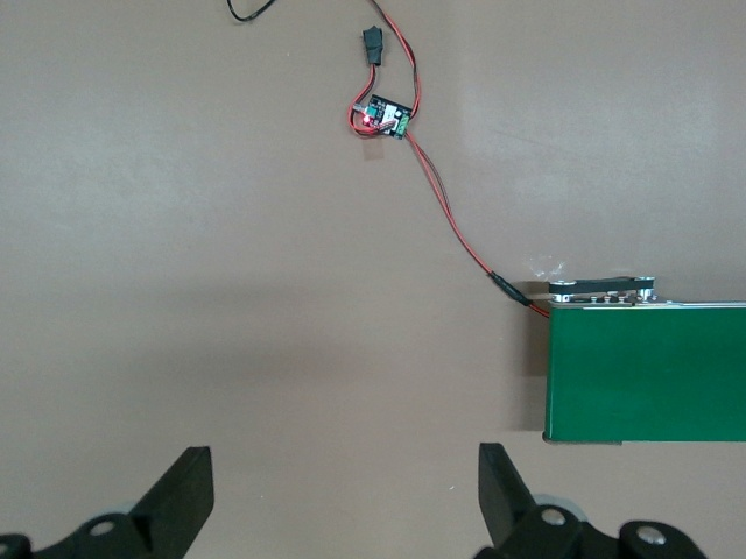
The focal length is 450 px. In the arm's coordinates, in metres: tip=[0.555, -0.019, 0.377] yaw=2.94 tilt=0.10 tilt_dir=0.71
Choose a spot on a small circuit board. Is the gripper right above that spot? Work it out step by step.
Small circuit board: pixel (385, 115)
Spot straight below the gripper: (387, 283)
Offset right in the image: about 0.003 m
Offset up in the image: about 0.192 m
Image right, in the arm's axes = (cos(yaw), sin(yaw)) = (cos(2.94), sin(2.94)) = (-0.980, 0.200)
Image up, in the arm's axes = (-sin(yaw), cos(yaw)) = (-0.200, -0.980)
Move = offset right * image right + offset up * image up = 0.003 * (-0.980, 0.200) + 0.192 * (-0.200, -0.980) = (-0.041, -0.188) m
Goal = tip + move = (0.555, -0.019) + (-0.041, -0.188) = (0.514, -0.207) m
Distance to move = sqrt((-0.041)^2 + (-0.188)^2) = 0.192 m
Lined up (within 0.02 m)? 0.192 >= 0.02, so no
